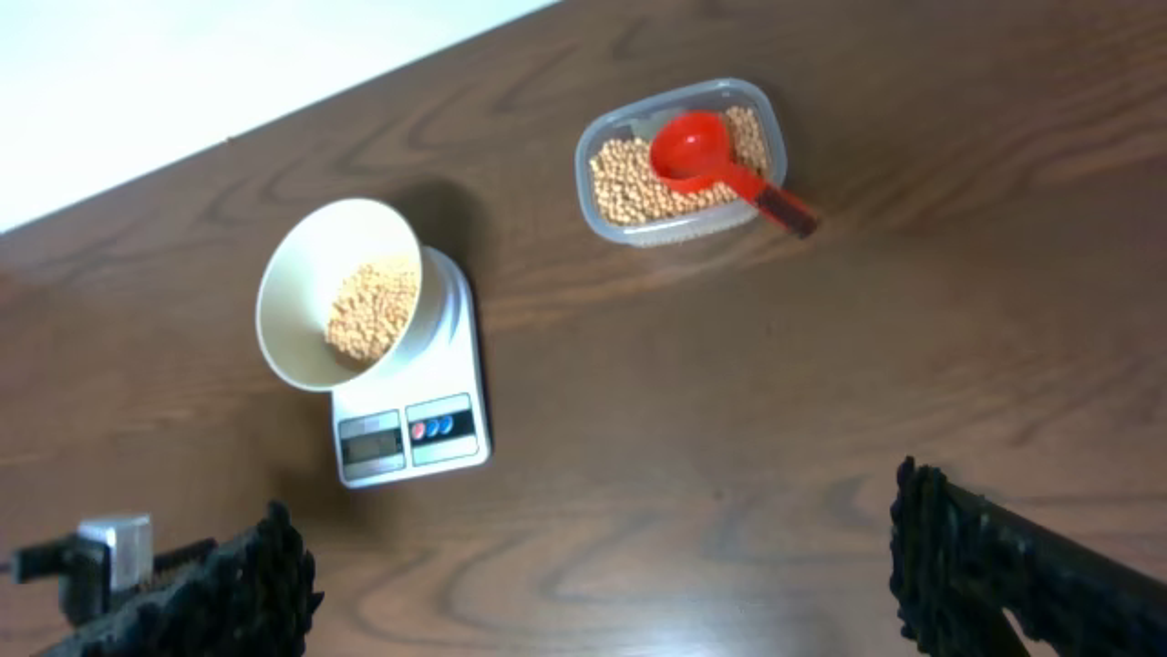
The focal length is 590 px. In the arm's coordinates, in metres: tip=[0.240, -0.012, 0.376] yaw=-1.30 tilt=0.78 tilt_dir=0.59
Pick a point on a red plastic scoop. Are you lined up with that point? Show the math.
Red plastic scoop: pixel (690, 156)
Going straight down, the gripper lands at: (733, 519)
Offset right in the picture ≈ -0.011 m
Offset up in the picture ≈ 0.280 m
Picture right, in the arm's axes = (cos(yaw), sin(yaw)) = (cos(-1.30), sin(-1.30)) = (0.267, -0.964)
Picture up, in the arm's axes = (-sin(yaw), cos(yaw)) = (0.964, 0.267)
Move = offset right · picture right + offset up · picture up = -0.011 · (0.267, -0.964) + 0.280 · (0.964, 0.267) = (0.267, 0.085) m
Goal = tip + move = (0.240, -0.012) + (0.267, 0.085) = (0.507, 0.073) m
Distance to move = √(0.267² + 0.085²) = 0.280 m
Lined up (within 0.02 m)? 0.280 ≥ 0.02, so no
